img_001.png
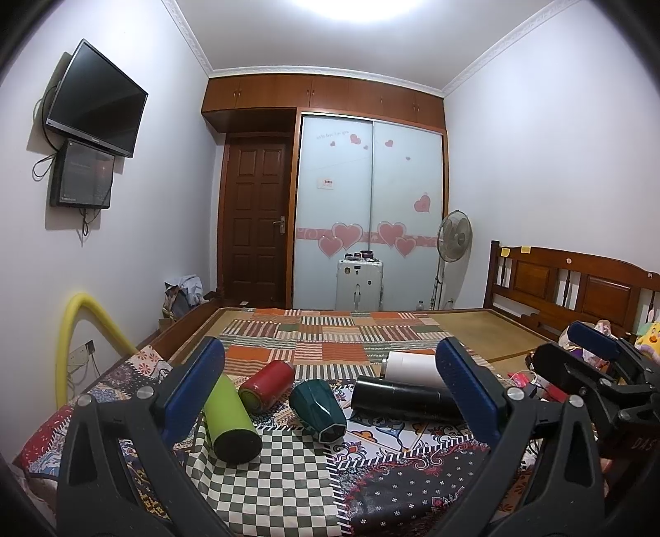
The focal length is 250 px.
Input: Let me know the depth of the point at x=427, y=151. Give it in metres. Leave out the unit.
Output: 2.30
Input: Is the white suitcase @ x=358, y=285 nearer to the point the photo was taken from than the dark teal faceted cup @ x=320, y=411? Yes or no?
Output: no
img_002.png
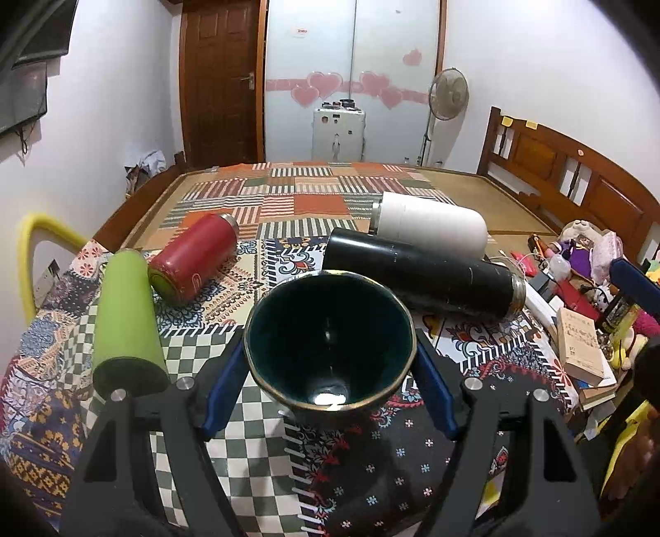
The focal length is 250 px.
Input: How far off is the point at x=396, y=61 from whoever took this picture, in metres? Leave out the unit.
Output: 1.57
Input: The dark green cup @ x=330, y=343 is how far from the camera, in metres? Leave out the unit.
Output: 0.14
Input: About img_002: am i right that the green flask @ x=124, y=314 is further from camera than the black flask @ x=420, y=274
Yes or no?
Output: no
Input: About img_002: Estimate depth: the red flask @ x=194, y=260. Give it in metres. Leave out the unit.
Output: 0.23
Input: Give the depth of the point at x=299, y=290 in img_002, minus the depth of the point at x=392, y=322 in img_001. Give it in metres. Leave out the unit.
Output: -1.29
